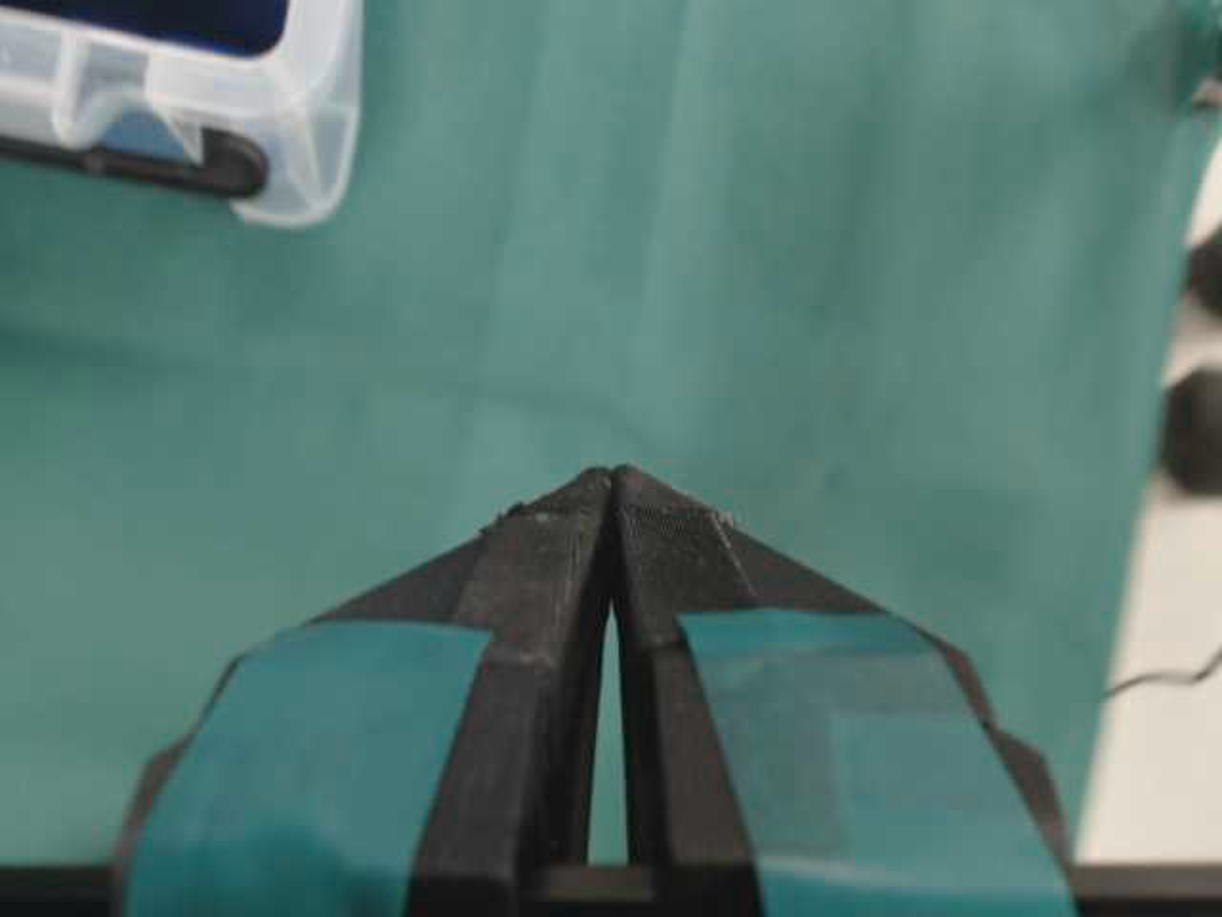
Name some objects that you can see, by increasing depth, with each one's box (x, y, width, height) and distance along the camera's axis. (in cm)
- clear plastic container: [0, 0, 363, 227]; 28.5 cm
- teal cloth: [0, 0, 1216, 864]; 50.3 cm

